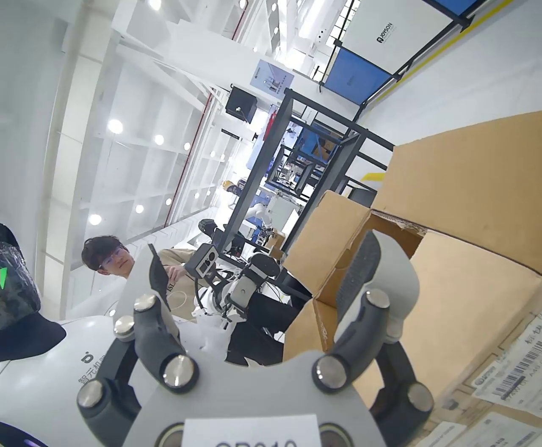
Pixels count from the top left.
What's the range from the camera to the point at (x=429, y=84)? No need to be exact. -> 197 centimeters
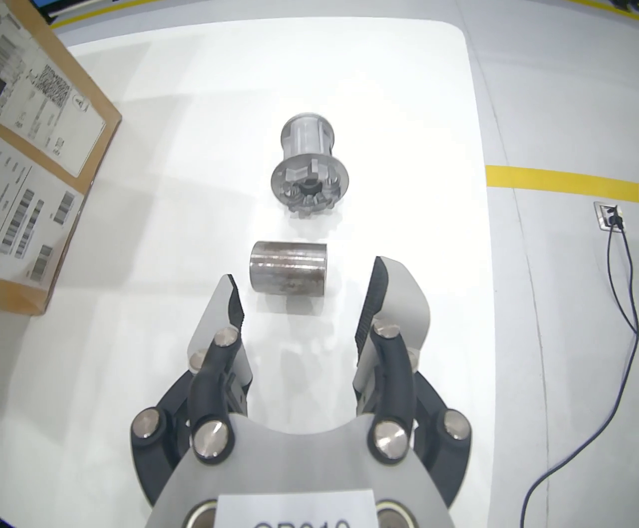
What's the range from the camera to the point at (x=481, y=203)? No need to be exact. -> 20 centimeters
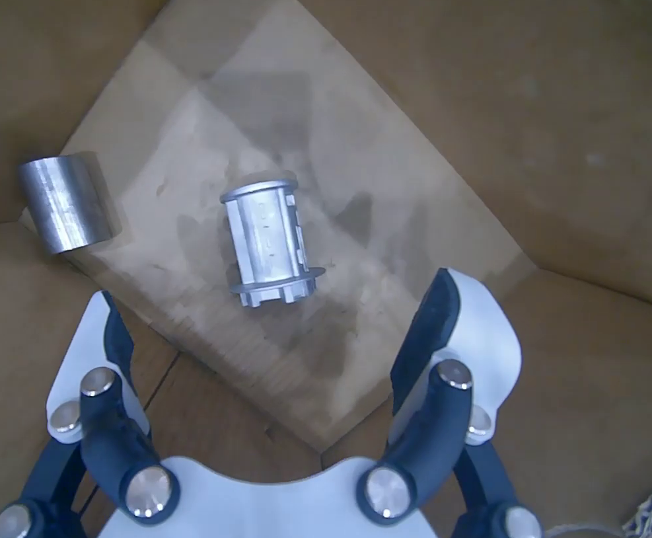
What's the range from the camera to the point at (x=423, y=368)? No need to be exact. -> 8 centimeters
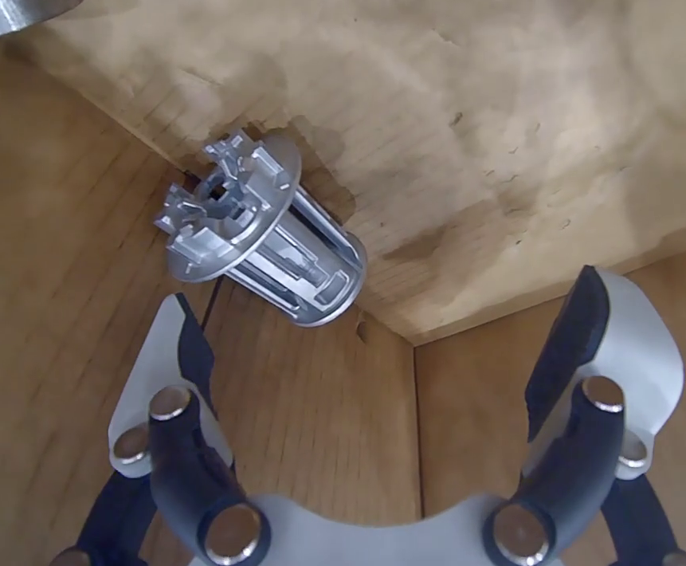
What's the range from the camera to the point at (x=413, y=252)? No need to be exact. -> 19 centimeters
